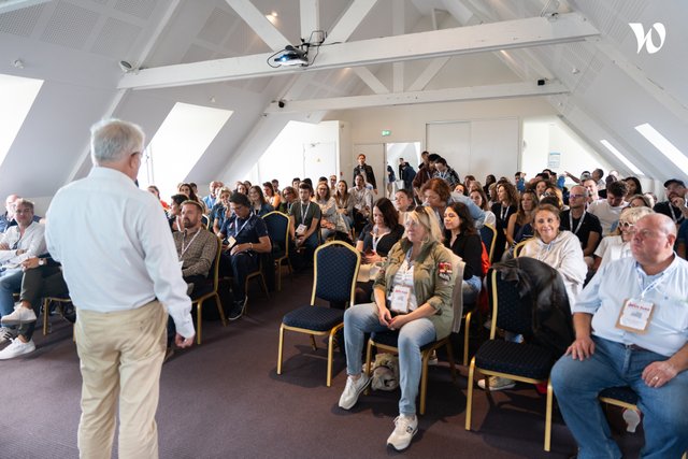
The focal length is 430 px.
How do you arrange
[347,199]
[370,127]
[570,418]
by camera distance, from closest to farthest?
[570,418], [347,199], [370,127]

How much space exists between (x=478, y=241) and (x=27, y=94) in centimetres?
599

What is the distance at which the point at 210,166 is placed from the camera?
9.65 metres

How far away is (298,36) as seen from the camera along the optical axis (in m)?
8.52

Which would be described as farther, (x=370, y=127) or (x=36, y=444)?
(x=370, y=127)

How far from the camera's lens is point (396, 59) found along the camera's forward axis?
4836 mm

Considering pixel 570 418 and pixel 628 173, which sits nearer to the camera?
pixel 570 418

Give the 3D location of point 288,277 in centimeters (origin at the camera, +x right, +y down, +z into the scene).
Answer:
(-75, 65, 575)

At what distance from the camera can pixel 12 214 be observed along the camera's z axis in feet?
14.0

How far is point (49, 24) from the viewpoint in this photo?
4.89m

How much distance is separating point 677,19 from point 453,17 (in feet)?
34.9

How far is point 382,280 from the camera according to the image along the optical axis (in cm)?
284

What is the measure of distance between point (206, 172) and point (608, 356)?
9076 millimetres

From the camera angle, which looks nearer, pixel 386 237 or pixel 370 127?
pixel 386 237

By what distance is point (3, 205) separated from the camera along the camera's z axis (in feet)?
20.4

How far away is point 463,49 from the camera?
446 cm

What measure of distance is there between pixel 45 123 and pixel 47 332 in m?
3.43

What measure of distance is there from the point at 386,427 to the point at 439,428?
0.98ft

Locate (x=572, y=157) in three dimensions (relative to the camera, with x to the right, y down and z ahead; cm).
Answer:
(775, -244, 1445)

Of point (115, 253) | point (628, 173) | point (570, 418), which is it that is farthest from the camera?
point (628, 173)

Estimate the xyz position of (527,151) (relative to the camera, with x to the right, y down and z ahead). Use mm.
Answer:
(5723, -2450, 13297)

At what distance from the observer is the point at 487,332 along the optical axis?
3650mm

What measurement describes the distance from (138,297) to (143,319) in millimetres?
93
